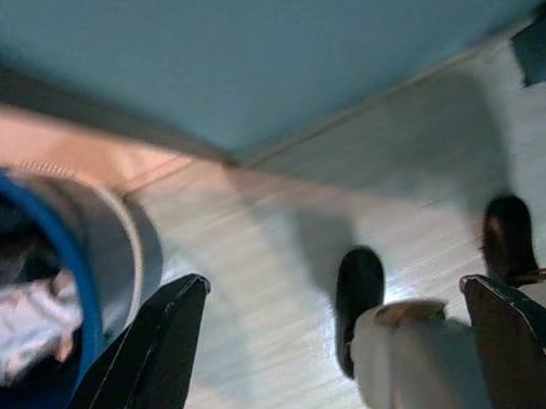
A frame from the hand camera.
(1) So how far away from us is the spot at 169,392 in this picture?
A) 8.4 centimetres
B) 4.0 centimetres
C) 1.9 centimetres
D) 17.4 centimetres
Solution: A)
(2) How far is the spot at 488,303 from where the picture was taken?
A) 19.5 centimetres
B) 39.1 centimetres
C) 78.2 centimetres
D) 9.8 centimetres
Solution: D)
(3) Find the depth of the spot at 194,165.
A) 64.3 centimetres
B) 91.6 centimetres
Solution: A)
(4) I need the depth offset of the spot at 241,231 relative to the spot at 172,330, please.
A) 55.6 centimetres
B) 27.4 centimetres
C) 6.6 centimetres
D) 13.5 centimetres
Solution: A)
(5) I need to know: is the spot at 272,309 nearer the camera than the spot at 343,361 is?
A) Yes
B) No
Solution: B)
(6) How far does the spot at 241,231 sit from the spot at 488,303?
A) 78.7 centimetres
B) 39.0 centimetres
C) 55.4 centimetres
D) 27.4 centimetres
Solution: C)
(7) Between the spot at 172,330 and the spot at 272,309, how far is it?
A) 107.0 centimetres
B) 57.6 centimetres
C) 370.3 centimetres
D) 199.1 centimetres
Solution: B)
